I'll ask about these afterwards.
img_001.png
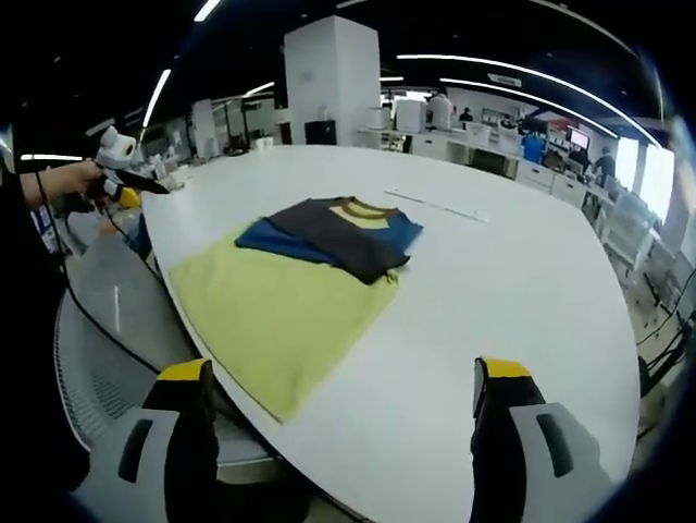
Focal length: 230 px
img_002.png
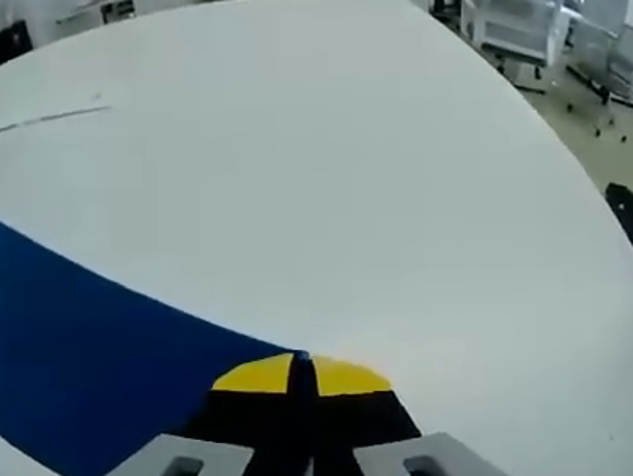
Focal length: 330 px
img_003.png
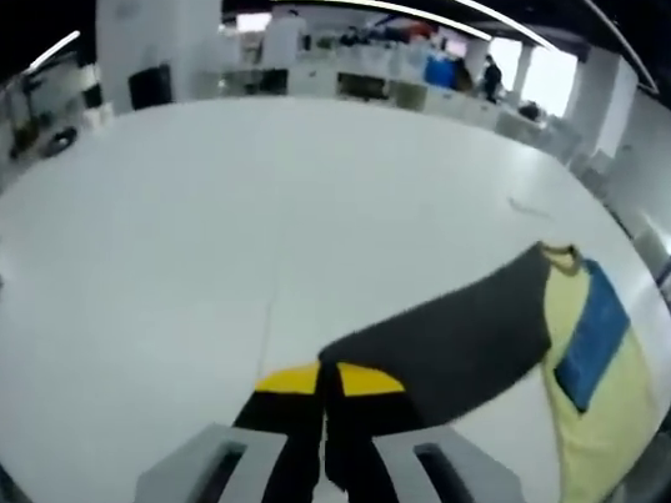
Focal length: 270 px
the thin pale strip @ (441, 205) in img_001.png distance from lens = 54.2cm.
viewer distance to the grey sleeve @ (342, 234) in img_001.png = 42.1cm.
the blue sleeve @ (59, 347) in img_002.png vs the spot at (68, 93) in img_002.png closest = The blue sleeve @ (59, 347) in img_002.png.
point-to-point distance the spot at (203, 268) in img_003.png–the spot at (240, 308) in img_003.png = 7.1cm.
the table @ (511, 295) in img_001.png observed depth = 28.0cm.
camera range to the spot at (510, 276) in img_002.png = 15.1cm.
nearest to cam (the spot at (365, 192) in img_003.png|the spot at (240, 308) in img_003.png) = The spot at (240, 308) in img_003.png.
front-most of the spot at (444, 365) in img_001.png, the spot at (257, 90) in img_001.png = The spot at (444, 365) in img_001.png.
